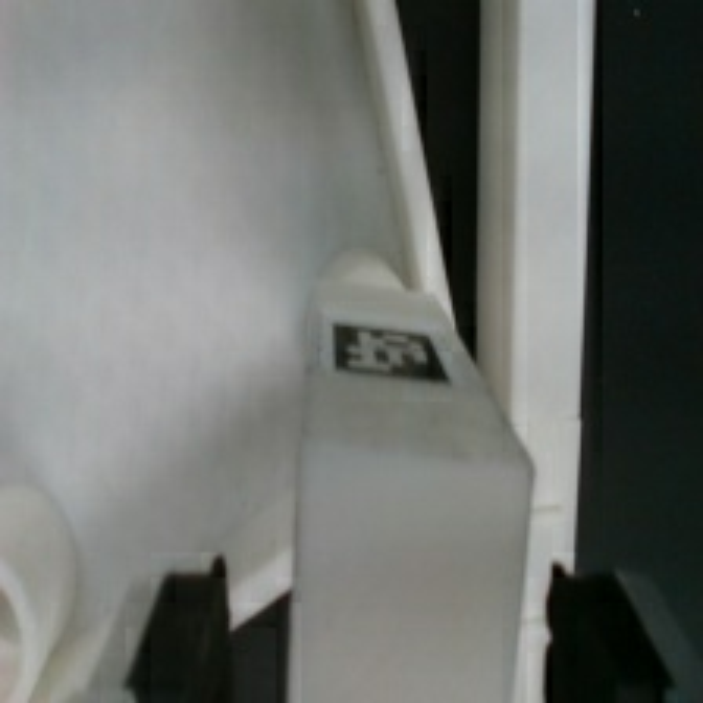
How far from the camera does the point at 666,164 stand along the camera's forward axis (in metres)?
0.167

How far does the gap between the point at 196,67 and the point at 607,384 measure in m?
0.148

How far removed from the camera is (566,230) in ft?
0.442

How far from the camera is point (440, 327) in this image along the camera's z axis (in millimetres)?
107

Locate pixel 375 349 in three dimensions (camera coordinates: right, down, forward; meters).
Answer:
(0.003, 0.000, 0.091)

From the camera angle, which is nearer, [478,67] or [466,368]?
[466,368]

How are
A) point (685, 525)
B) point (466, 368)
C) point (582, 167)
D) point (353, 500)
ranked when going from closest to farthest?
point (353, 500) → point (466, 368) → point (582, 167) → point (685, 525)

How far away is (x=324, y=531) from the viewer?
0.204 feet

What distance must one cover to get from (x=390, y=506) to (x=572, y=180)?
0.096m

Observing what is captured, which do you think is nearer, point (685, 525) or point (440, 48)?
point (440, 48)

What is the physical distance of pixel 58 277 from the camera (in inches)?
5.83

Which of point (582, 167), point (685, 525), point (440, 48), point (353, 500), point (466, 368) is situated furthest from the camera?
point (685, 525)

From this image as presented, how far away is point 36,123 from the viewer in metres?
0.142

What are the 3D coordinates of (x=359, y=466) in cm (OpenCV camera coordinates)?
(0.0, 0.8, 6.1)

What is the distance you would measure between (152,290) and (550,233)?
0.116 meters

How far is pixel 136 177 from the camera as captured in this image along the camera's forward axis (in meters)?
0.147

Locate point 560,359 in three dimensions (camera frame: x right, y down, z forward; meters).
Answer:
(0.057, 0.002, 0.139)

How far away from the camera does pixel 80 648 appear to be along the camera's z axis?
16.3 centimetres

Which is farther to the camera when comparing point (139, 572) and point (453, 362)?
point (139, 572)

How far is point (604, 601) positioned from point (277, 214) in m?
0.107

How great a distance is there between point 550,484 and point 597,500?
0.049 metres

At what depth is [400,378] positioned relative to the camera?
0.268 ft

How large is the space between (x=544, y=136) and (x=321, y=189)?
6.4 centimetres
